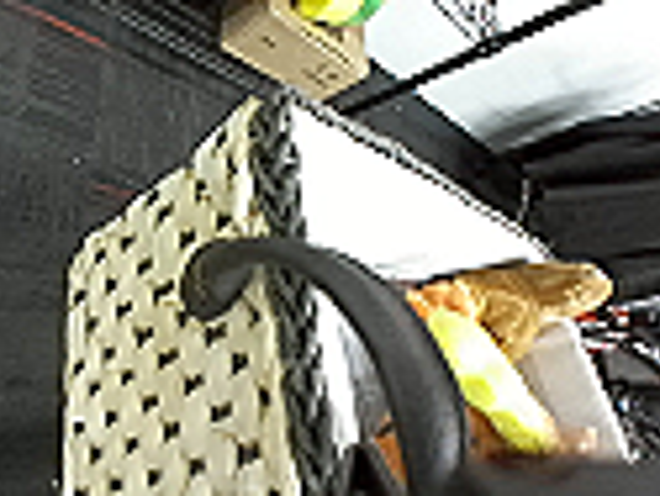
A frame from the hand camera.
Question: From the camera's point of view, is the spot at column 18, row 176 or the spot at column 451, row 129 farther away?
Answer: The spot at column 451, row 129.

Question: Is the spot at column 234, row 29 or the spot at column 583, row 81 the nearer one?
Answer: The spot at column 234, row 29.

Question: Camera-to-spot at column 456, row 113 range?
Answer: 72.2 inches.

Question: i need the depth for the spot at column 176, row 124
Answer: 40.9 inches.

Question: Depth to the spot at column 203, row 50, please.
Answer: 35.1 inches.

